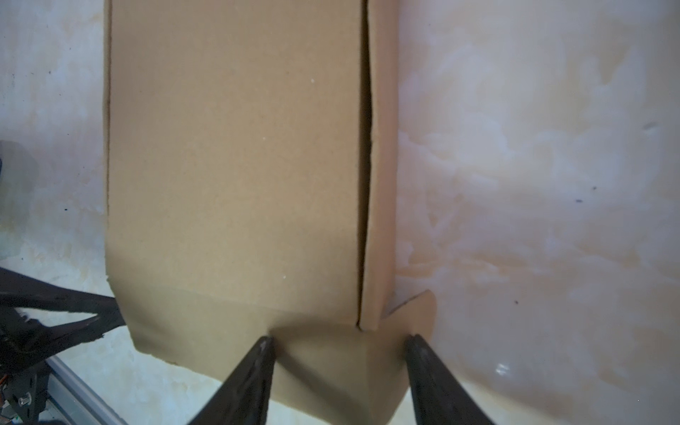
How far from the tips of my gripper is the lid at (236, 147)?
about 3.4 inches

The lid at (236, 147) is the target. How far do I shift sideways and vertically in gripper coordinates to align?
left: 1.6 inches and up: 2.6 inches

